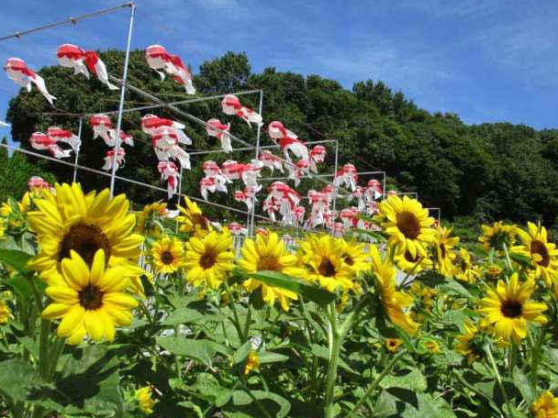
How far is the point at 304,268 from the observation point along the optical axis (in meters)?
1.31

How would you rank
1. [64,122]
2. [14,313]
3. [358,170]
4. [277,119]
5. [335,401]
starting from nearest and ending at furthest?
[335,401]
[14,313]
[64,122]
[277,119]
[358,170]

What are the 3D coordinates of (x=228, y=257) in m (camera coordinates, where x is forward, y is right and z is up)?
(1.43, -0.15, -0.14)

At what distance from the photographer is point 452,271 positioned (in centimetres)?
179

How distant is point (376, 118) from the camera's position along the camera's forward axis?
4280cm

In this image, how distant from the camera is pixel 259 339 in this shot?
9.36 ft

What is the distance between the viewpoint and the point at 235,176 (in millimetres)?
7926

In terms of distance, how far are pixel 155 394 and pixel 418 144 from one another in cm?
4179

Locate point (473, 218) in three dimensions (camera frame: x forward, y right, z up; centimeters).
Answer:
(3945, 1560, -77)

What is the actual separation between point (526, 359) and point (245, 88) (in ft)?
104

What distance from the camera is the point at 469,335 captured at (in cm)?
147

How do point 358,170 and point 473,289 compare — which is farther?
point 358,170

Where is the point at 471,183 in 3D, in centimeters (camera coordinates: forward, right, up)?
(4272, 1672, 219)

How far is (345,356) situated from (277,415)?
0.42m

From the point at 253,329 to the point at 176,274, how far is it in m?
0.46

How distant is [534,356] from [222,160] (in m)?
19.5

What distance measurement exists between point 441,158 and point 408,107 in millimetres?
10844

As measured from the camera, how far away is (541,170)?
4483 centimetres

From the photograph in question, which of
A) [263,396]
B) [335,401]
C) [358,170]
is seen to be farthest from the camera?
[358,170]

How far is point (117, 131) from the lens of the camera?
195 inches

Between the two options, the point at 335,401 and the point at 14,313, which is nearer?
the point at 335,401

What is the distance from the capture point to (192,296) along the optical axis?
155cm

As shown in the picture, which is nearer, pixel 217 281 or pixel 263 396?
pixel 263 396
